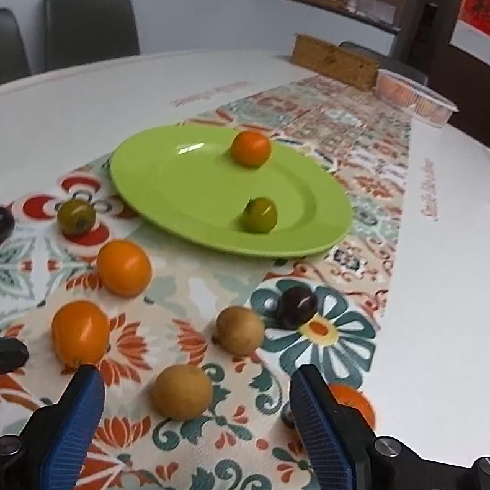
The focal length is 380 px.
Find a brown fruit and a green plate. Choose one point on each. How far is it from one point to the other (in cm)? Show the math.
Brown fruit: pixel (183, 391), depth ~ 17.1 cm
Green plate: pixel (192, 177), depth ~ 35.3 cm
Gap across the image ~ 14.2 cm
Depth gap = 35.3 - 17.1 = 18.2 cm
Distance = sqrt(gap across the image**2 + depth gap**2) = sqrt(14.2**2 + 18.2**2) = 23.1 cm
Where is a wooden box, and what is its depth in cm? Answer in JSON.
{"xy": [335, 60], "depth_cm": 95.7}
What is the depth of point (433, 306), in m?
0.28
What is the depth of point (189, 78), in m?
0.65
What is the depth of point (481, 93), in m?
1.71
